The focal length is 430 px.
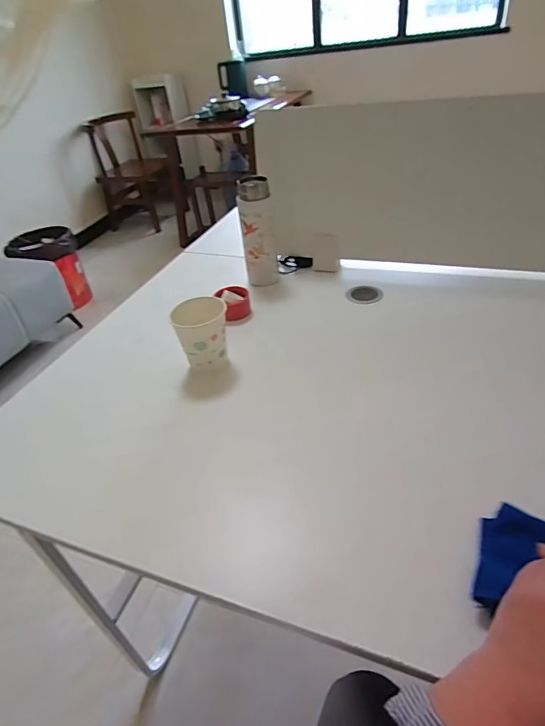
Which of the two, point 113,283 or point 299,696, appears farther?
point 113,283

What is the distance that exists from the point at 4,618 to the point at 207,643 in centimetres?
55.3

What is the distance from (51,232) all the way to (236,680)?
87.25 inches

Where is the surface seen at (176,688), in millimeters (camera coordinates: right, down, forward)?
(-206, 698, 918)

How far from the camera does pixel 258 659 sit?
95.5cm

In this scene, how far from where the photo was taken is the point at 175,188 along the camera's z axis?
270.7 centimetres

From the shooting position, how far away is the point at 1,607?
110.7 cm

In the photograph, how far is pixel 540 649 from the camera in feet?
0.787

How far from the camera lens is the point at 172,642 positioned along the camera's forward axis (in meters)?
0.961

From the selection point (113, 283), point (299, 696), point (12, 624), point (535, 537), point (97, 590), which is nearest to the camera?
point (535, 537)

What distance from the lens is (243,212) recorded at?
0.687 metres

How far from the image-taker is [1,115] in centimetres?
211.9

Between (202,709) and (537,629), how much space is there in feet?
3.015

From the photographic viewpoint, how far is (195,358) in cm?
56.2

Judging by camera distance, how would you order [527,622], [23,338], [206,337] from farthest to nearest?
[23,338], [206,337], [527,622]

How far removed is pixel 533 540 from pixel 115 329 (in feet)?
2.151

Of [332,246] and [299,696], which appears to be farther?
[299,696]

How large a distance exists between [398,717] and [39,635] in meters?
1.139

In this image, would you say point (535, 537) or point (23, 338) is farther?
point (23, 338)

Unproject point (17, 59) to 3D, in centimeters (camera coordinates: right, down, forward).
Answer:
(-105.9, -125.8, 177.4)

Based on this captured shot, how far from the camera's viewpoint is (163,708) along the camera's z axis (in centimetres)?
89.4

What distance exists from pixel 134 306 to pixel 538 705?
71.8cm

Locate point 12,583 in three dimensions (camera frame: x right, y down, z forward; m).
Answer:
(-0.693, 0.589, 1.141)
